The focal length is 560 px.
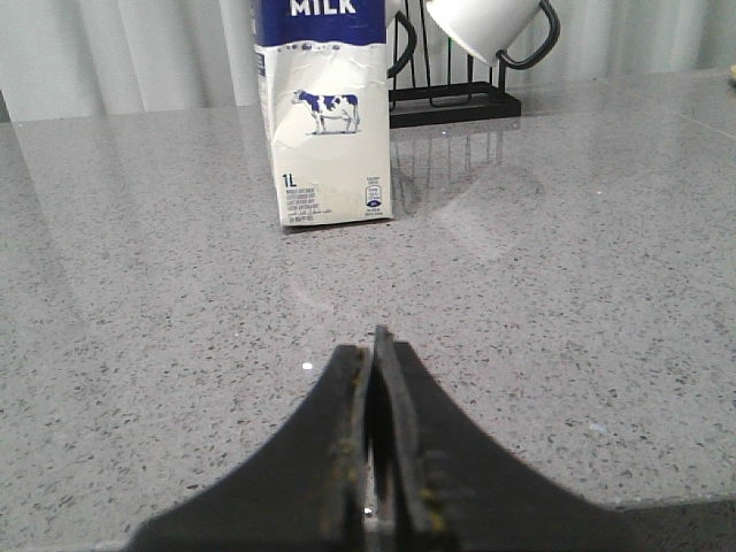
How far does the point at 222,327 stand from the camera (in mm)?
271

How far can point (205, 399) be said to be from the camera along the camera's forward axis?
22.5 cm

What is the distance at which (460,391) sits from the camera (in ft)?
0.719

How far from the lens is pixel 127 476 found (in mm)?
193

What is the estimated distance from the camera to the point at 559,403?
0.687ft

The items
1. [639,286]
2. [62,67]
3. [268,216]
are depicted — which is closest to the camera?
[639,286]

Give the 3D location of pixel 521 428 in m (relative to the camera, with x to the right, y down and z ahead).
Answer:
(0.054, 0.063, 0.200)

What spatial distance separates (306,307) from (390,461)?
197mm

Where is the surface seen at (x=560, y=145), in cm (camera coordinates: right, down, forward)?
(16.7, -9.2, 49.4)

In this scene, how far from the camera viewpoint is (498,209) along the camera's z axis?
37.6cm

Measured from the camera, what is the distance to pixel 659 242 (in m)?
0.318

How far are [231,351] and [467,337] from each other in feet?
0.345

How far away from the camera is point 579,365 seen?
22.8 centimetres

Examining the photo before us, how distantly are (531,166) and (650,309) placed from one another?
213 mm

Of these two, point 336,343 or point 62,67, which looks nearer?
point 336,343

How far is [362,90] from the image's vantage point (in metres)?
0.327

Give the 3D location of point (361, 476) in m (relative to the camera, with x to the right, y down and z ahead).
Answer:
(-0.001, 0.031, 0.077)

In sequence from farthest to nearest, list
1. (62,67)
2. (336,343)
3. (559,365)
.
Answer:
(62,67) > (336,343) > (559,365)

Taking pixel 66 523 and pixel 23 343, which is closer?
pixel 66 523

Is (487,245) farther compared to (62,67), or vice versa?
(62,67)

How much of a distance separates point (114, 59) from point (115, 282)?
0.507 meters

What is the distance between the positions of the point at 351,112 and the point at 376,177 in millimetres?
44

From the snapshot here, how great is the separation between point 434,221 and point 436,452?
0.297 metres
